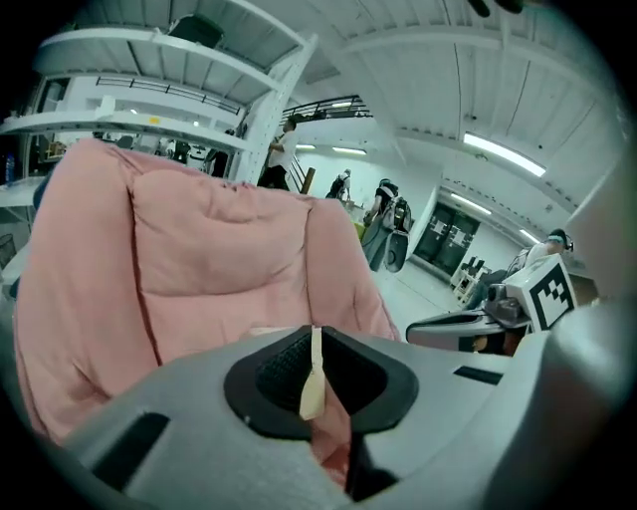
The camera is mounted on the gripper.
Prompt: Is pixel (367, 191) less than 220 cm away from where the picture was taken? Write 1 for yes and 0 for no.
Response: 0

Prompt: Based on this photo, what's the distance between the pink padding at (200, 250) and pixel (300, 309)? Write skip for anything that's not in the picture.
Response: approximately 26 cm

